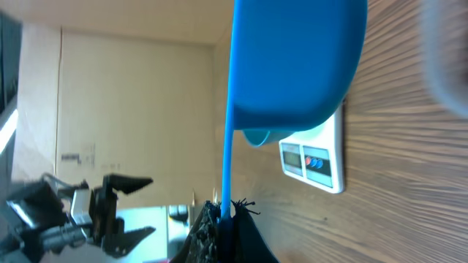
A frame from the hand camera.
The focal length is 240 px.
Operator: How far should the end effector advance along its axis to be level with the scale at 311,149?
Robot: About 246 mm
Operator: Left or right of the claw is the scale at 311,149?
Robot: Right
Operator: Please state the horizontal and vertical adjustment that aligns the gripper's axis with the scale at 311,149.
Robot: 119 mm right / 105 mm down
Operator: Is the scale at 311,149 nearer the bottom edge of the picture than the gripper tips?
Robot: No
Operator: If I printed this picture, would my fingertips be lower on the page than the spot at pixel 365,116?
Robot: Yes
